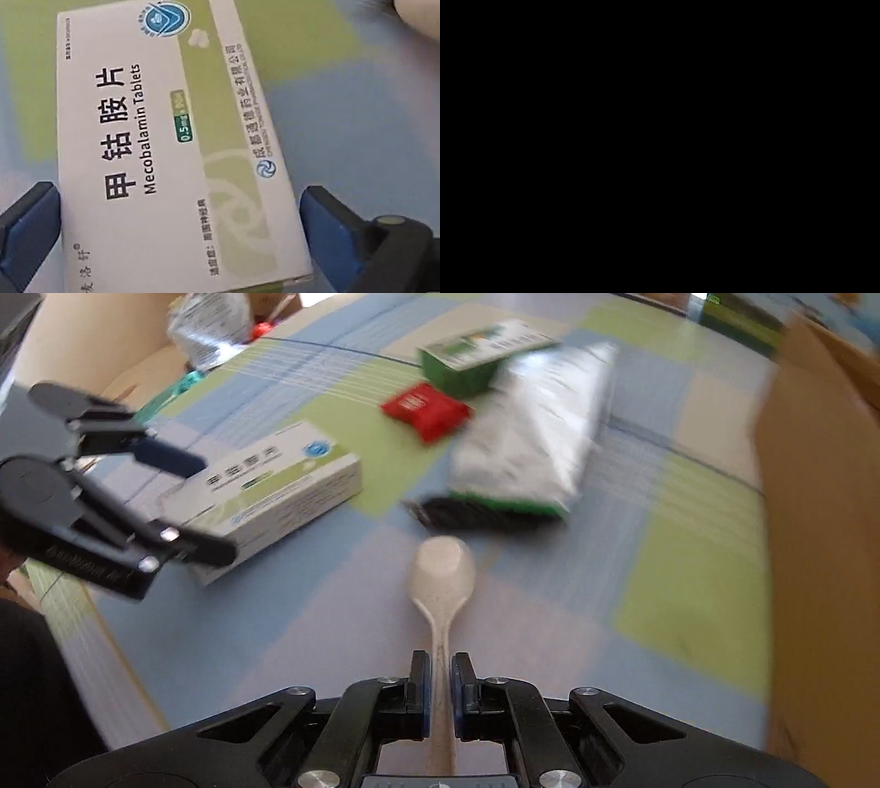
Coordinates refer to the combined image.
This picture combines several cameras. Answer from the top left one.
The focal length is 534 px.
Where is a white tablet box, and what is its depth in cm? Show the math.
Position in the image: (175, 144)
Opposite edges: (58, 173), (275, 138)
Span in pixels = sqrt((275 - 58)**2 + (173 - 138)**2) = 220 px
Actual span ~ 5.9 cm
Depth = focal length * actual span / span in pixels = 534 * 5.9 / 220 = 14.3 cm
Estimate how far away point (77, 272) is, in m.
0.122
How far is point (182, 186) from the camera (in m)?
0.133
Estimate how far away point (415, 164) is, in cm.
18.7
